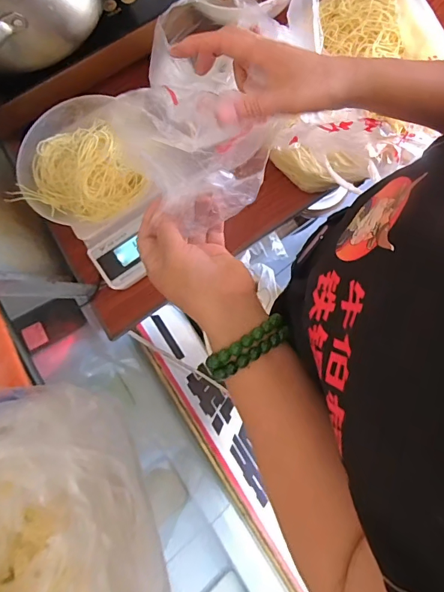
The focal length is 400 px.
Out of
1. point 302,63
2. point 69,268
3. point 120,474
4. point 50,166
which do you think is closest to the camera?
point 302,63

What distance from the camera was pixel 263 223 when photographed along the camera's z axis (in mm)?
534

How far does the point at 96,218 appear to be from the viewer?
502 millimetres

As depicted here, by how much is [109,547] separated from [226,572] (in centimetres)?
52.0

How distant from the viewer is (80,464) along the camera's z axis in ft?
1.20

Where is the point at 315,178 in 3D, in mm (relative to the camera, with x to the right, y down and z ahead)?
(118, -151, 469)

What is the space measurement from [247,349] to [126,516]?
0.16 meters

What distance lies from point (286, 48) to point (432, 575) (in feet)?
1.11

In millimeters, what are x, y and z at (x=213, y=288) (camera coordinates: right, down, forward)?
(-4, -13, 342)

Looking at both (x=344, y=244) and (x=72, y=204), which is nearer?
(x=344, y=244)

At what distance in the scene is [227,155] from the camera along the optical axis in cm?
36.4

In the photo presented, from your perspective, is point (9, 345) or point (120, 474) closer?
point (120, 474)

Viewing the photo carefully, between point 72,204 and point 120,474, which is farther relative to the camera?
point 72,204

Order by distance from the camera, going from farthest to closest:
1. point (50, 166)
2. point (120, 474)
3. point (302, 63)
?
point (50, 166) > point (120, 474) > point (302, 63)

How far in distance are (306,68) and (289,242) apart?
85.4 cm

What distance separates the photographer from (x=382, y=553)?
8.96 inches

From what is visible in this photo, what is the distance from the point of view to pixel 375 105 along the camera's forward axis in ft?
1.02

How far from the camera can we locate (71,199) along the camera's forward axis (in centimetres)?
48.7

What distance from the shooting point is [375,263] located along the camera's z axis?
0.826 feet

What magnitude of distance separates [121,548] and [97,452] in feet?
0.23

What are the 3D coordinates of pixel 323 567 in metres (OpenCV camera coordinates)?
(0.076, 0.177, 0.327)

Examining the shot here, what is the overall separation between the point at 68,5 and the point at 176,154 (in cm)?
24.2

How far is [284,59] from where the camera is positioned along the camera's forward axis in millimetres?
290
